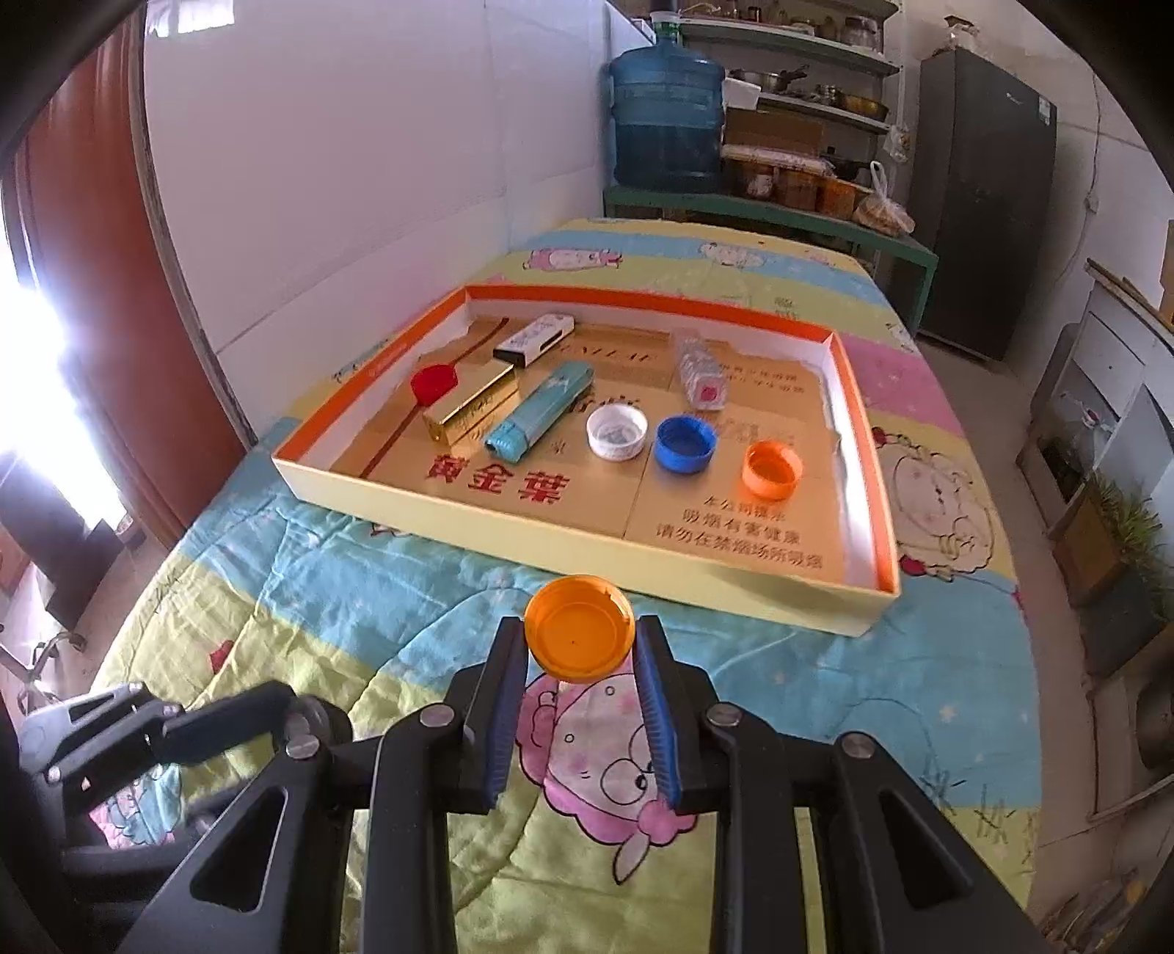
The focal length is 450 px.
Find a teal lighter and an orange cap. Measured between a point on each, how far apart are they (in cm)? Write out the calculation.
Teal lighter: at (539, 412), depth ≈ 23.8 cm
Orange cap: at (580, 628), depth ≈ 11.9 cm
Difference in the image plane ≈ 8.9 cm
Depth difference = 23.8 - 11.9 = 11.9 cm
Total distance = √(difference in the image plane² + depth difference²) = √(8.9² + 11.9²) = 14.9 cm
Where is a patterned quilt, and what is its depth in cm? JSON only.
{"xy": [352, 610], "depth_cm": 17.7}
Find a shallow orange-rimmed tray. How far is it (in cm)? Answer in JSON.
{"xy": [587, 544], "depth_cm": 16.2}
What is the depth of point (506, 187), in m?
0.49
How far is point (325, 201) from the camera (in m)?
0.25
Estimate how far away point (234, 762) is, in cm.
12.2
